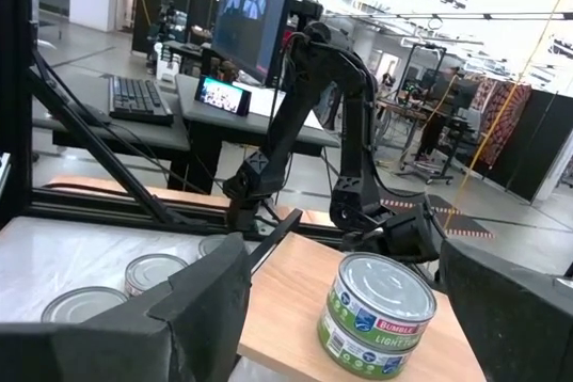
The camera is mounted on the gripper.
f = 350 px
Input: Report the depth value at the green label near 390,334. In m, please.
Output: 0.238 m
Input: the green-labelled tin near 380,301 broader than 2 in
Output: yes
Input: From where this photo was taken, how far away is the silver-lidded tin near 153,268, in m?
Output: 0.500 m
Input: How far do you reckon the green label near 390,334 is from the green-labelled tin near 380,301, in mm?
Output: 23 mm
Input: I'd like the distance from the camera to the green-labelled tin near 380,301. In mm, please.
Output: 245 mm
